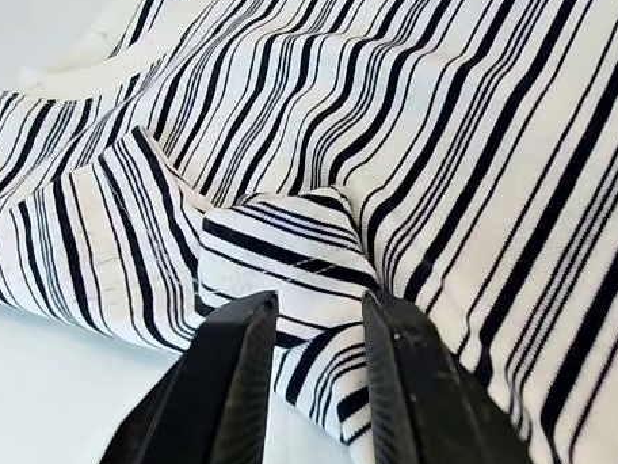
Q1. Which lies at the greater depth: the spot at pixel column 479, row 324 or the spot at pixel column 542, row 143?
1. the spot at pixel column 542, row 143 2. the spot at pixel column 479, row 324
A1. 1

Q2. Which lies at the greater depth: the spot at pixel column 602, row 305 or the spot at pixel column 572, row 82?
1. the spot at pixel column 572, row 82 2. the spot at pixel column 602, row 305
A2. 1

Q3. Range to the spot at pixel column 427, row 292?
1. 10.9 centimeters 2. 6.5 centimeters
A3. 1

